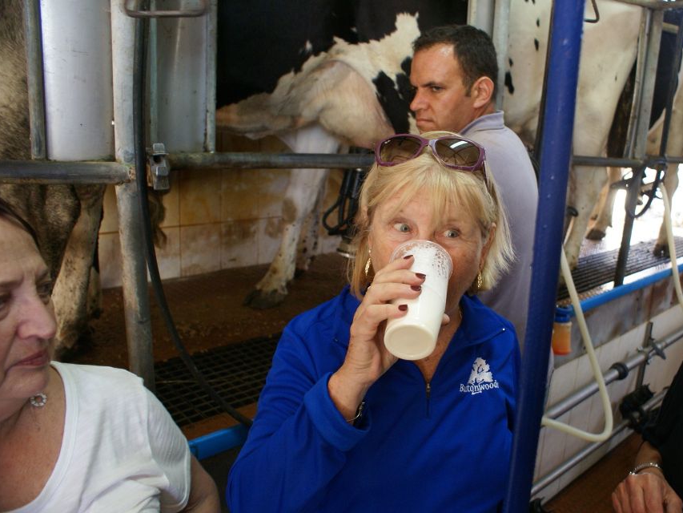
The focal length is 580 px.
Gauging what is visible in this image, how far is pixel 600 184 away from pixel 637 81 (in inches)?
53.6

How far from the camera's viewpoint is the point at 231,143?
3.84 m

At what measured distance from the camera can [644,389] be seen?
10.6ft

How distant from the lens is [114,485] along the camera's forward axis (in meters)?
0.92

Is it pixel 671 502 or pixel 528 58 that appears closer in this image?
pixel 671 502

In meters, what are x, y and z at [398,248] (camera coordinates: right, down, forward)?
(0.09, -0.01, 0.90)

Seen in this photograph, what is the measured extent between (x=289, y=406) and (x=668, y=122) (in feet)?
8.94

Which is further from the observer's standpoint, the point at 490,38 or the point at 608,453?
the point at 608,453

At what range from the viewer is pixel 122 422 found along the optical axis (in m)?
0.98

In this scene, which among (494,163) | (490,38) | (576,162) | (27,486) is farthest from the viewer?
(576,162)

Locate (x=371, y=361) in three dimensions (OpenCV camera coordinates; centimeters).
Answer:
(4, 15, 84)

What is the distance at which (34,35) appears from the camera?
122 centimetres

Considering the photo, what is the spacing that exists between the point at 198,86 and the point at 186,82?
0.11 feet

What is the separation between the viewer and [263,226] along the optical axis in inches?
167

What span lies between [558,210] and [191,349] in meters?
2.27

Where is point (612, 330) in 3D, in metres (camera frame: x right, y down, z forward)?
(1.37, 0.37, 2.88)

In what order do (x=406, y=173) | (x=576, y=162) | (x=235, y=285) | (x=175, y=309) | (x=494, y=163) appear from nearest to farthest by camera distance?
(x=406, y=173) → (x=494, y=163) → (x=576, y=162) → (x=175, y=309) → (x=235, y=285)

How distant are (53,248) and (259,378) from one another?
89 cm

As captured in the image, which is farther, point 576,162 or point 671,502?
point 576,162

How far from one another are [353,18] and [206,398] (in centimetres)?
187

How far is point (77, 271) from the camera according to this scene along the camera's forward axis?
91.7 inches

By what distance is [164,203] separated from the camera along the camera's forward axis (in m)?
3.64

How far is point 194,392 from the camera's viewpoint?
84.7 inches
